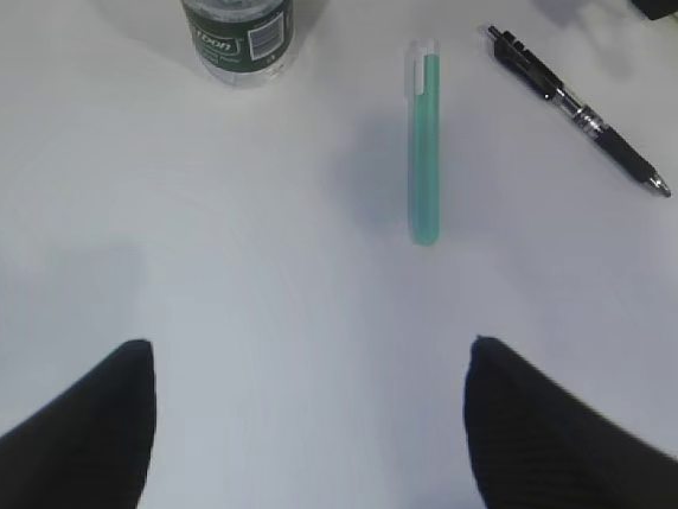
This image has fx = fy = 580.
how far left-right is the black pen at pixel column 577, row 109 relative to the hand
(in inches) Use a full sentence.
With respect to the gripper tips, the lateral displacement of the black pen at pixel column 577, row 109 is 6.5 in right.

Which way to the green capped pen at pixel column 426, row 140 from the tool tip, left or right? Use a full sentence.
The side of the gripper that the green capped pen at pixel column 426, row 140 is on is the right.

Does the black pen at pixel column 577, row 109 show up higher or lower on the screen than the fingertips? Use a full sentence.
In the camera image, the black pen at pixel column 577, row 109 appears higher than the fingertips.

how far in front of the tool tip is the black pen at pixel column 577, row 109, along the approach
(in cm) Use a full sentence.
Projected onto the approach axis, the distance from the fingertips to the black pen at pixel column 577, row 109 comes to 25.9 cm.

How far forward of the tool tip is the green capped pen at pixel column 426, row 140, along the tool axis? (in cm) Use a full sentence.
The forward distance from the fingertips along the gripper's axis to the green capped pen at pixel column 426, row 140 is 24.4 cm.

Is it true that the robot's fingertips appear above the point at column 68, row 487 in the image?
Yes.

